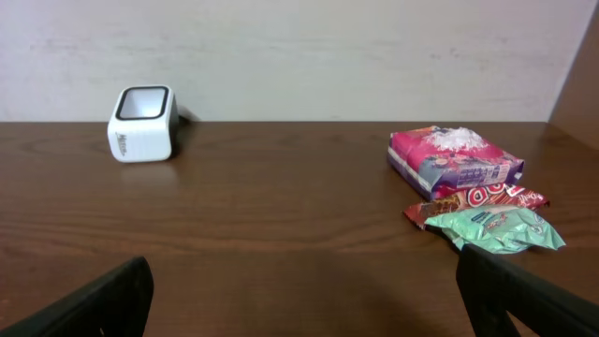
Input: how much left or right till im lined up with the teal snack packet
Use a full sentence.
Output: Relative to the jaws, the side-to-side position of the teal snack packet is 21.1 cm right.
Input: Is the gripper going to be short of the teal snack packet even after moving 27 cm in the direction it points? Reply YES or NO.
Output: NO
